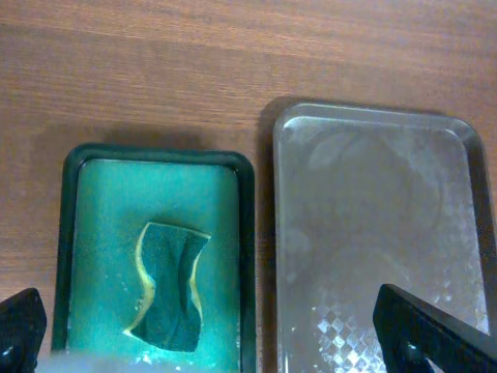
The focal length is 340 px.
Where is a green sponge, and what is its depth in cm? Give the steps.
Position in the image: (166, 325)
Edge pixels: (160, 348), (176, 227)
Size in pixels = sqrt((176 - 160)^2 + (348 - 227)^2) = 122 px
Physical size: about 11.4 cm
Depth = focal length * physical size / size in pixels = 340 * 11.4 / 122 = 31.8 cm
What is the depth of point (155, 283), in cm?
32.8
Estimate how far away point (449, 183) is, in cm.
44.9
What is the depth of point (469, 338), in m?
0.06
